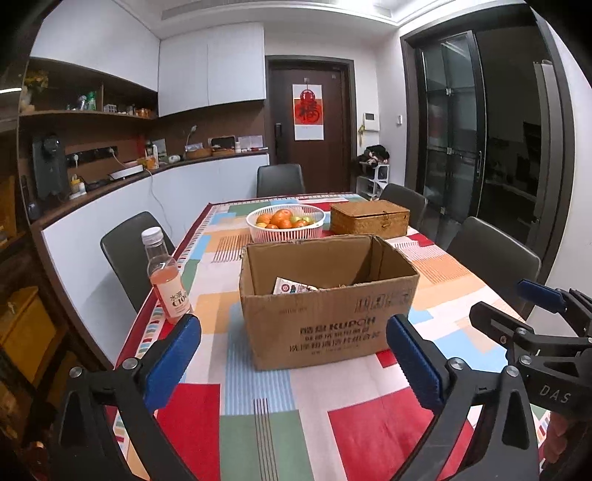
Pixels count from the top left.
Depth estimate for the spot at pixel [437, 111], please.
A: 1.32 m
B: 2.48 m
A
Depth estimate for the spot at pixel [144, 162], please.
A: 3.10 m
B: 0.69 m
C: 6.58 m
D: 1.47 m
D
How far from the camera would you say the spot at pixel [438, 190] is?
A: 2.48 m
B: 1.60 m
B
